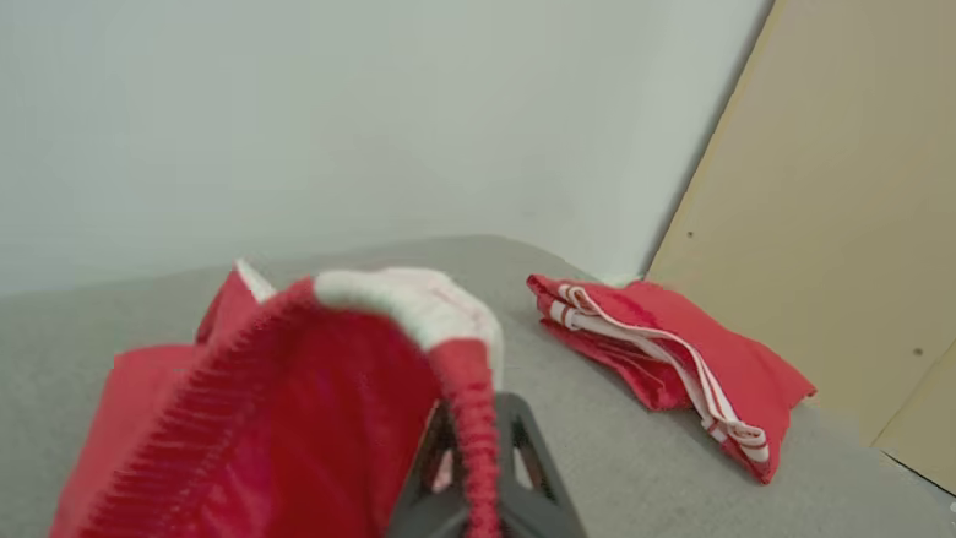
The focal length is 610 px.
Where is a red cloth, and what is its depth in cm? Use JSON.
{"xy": [639, 329], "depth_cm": 39.6}
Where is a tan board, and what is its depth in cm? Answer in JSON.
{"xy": [862, 86], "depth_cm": 108.6}
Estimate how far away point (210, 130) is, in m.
0.541
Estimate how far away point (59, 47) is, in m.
0.427
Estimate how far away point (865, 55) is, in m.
1.069
